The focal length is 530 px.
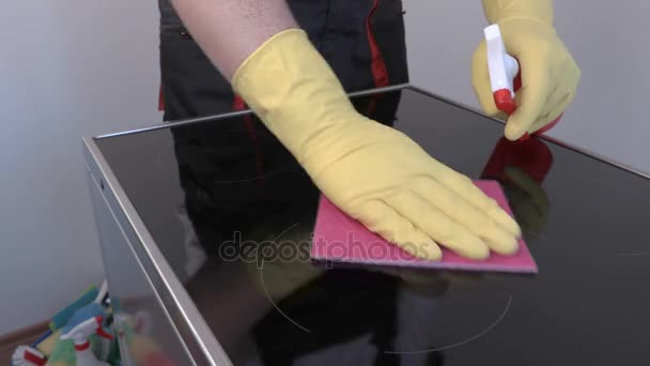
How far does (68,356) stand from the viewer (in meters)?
1.13

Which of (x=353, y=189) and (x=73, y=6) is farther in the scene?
(x=73, y=6)

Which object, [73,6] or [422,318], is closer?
[422,318]

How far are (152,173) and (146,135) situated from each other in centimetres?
14

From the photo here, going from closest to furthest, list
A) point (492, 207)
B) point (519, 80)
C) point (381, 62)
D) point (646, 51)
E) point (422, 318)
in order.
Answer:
1. point (422, 318)
2. point (492, 207)
3. point (519, 80)
4. point (381, 62)
5. point (646, 51)

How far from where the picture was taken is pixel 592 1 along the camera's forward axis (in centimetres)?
126

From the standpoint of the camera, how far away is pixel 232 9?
1.84 ft

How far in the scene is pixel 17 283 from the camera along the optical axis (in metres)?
1.32

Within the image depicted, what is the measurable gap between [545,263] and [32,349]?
1181mm

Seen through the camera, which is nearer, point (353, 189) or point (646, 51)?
point (353, 189)

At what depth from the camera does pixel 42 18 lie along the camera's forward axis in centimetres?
114

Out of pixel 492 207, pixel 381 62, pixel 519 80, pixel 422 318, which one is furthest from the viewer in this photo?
pixel 381 62

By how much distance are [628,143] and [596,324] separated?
1.00 metres

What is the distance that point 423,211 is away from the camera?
1.65ft

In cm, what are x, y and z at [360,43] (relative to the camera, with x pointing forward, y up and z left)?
(90, 24, -6)

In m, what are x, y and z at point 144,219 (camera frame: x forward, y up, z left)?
(0.53, -0.04, 0.18)

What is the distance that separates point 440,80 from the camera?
1607mm

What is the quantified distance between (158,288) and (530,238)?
0.35 m

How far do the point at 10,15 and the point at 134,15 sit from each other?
246mm

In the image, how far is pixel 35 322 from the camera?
1395 millimetres

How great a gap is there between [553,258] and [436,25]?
1.19 meters

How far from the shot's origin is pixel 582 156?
0.71 metres

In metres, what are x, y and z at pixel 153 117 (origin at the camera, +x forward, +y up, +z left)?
(1.33, 0.16, 0.43)
